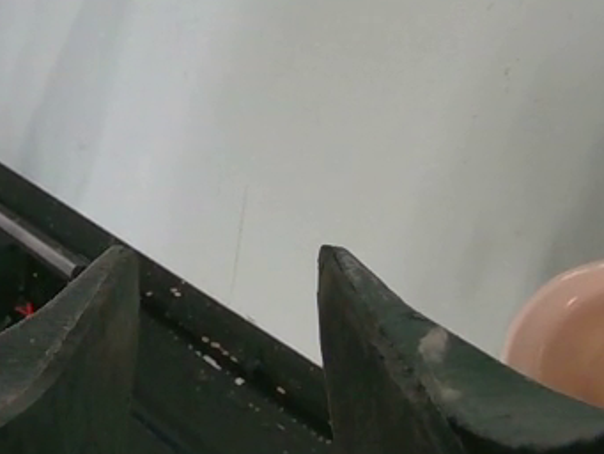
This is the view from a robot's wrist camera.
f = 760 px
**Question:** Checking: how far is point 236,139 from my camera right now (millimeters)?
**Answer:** 496 millimeters

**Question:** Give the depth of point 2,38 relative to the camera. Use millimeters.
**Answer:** 674 millimeters

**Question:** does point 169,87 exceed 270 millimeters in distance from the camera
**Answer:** Yes

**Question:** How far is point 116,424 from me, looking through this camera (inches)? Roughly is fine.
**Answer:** 4 inches

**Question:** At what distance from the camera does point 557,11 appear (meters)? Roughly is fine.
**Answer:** 0.39 meters

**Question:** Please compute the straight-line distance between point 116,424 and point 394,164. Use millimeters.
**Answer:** 332 millimeters

